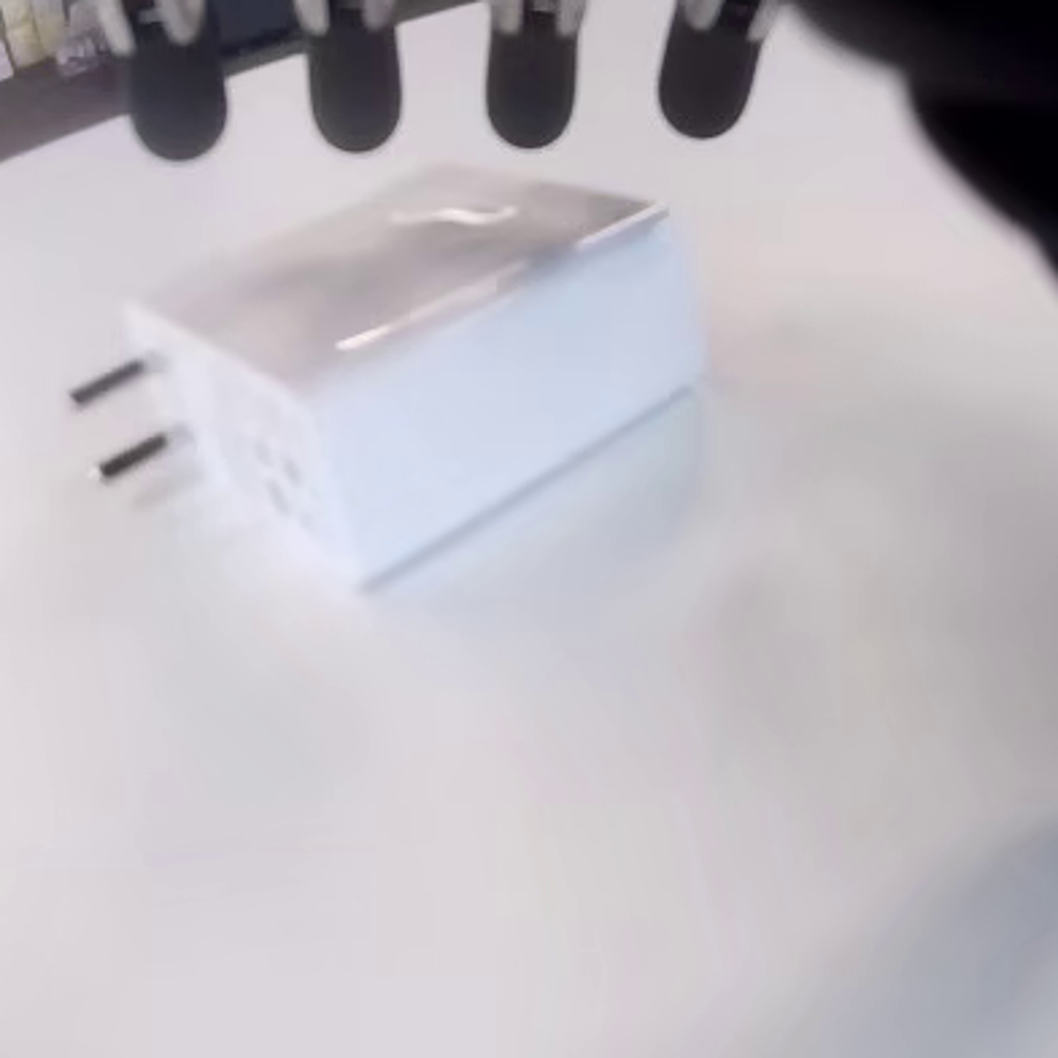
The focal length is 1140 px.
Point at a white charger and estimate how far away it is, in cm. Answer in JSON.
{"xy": [419, 392], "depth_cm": 12.7}
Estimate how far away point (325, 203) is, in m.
0.275
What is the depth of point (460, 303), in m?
0.129
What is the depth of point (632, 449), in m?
0.152
